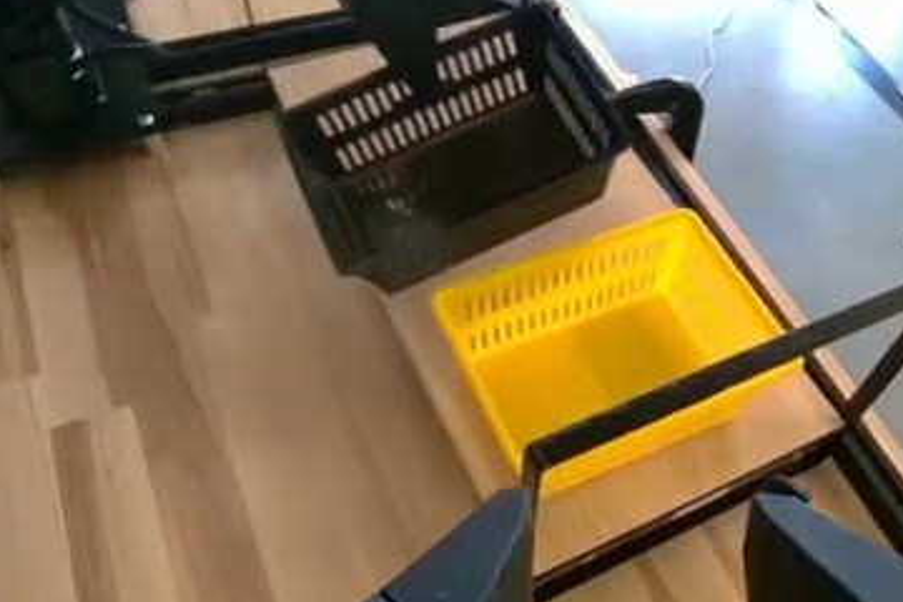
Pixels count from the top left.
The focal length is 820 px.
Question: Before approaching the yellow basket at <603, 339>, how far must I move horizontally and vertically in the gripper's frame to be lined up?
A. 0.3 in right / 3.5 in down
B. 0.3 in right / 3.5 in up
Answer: A.

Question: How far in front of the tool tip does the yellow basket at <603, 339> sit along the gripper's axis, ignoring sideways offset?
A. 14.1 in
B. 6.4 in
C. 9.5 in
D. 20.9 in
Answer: A.

